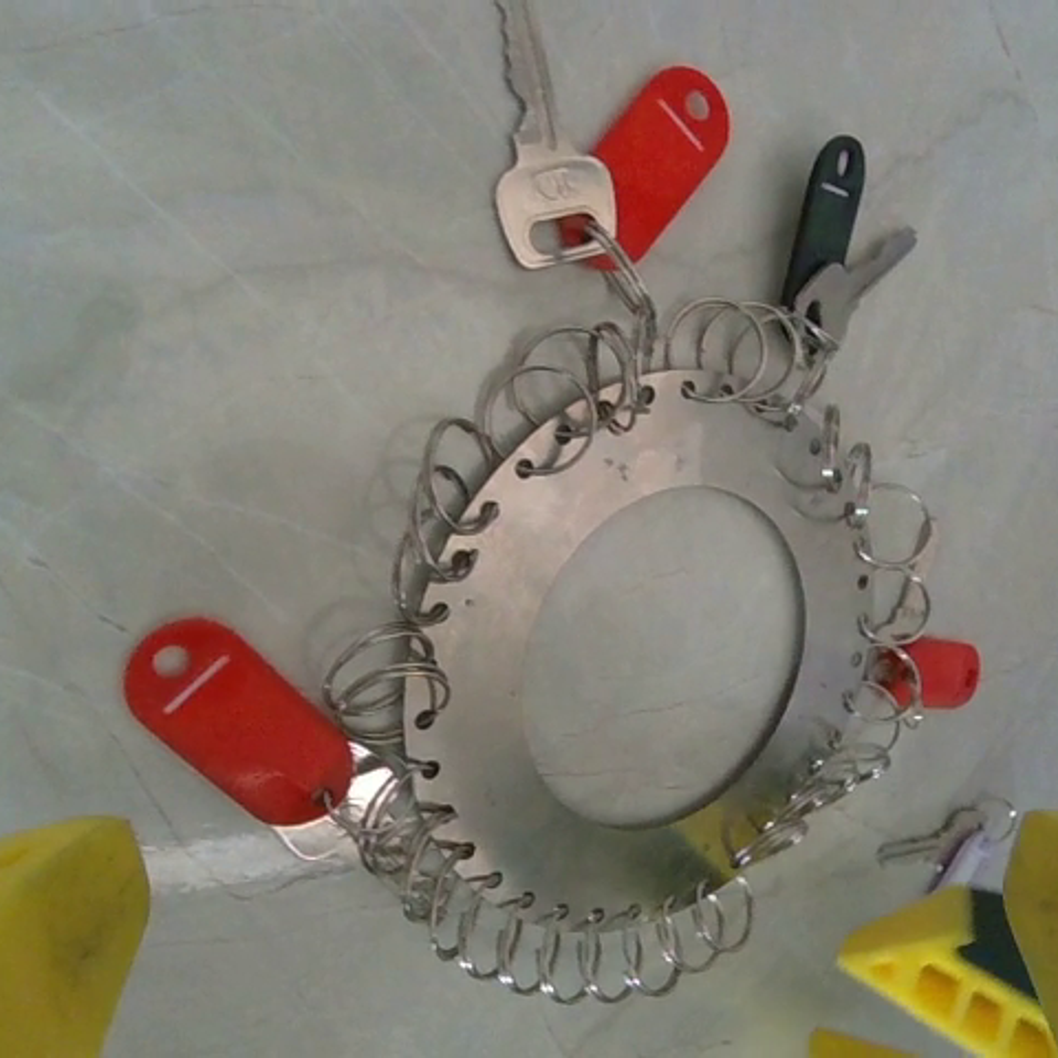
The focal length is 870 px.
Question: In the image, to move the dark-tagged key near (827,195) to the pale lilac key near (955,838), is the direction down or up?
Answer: down

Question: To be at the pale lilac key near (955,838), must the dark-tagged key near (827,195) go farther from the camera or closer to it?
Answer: farther

